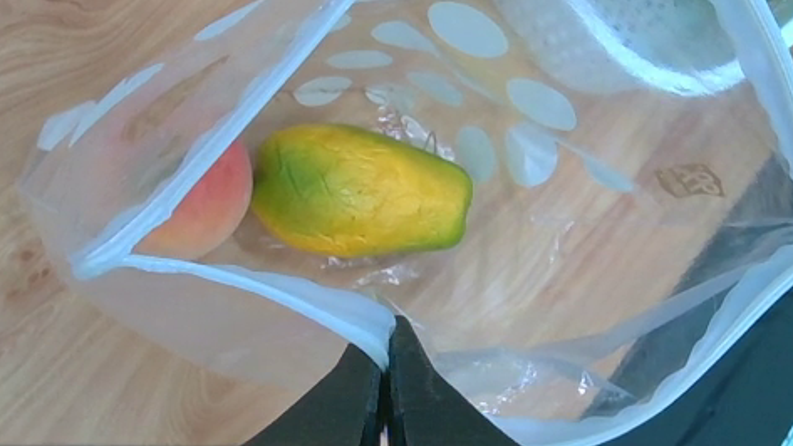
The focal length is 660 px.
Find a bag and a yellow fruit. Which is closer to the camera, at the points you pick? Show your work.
Bag: at (659, 183), depth ≈ 42.1 cm
Yellow fruit: at (342, 191), depth ≈ 29.1 cm
Comparison: 29.1 < 42.1
Answer: yellow fruit
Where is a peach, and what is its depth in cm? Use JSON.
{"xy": [213, 208], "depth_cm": 27.0}
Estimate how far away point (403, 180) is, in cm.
29.8
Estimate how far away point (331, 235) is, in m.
0.299
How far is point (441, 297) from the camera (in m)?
0.368
